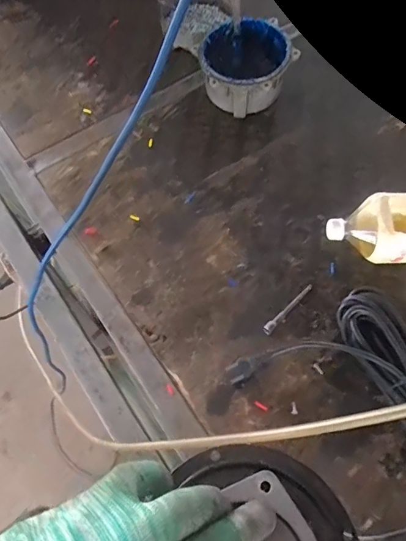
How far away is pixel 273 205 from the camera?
0.683 metres

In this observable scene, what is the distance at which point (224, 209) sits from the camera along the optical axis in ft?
2.223

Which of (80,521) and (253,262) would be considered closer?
(80,521)

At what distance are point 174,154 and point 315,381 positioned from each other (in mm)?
427

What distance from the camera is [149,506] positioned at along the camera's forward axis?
0.724 feet

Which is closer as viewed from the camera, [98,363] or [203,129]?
[98,363]

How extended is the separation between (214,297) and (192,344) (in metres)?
0.078

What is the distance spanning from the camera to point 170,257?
64.5cm

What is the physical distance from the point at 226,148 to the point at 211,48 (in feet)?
0.600

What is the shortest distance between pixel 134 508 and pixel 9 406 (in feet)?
4.315

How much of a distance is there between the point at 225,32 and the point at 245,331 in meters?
0.516

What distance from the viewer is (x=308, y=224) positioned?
2.181ft

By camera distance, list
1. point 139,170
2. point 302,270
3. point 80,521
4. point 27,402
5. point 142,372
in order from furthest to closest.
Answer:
point 27,402 → point 139,170 → point 302,270 → point 142,372 → point 80,521

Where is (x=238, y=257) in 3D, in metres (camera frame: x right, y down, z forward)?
(0.053, -0.020, 0.643)

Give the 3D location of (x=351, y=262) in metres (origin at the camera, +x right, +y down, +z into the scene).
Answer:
(0.224, -0.012, 0.637)

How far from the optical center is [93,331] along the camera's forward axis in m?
1.221

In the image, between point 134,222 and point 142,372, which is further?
point 134,222

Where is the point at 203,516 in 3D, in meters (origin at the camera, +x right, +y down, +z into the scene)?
(0.000, 0.130, 0.223)

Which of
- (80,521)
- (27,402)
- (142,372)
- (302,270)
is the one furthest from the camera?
(27,402)

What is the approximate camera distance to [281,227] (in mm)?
666

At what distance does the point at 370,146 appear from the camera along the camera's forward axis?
75.0 centimetres

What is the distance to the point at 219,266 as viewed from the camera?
637 millimetres

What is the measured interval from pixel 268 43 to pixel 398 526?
0.747 meters
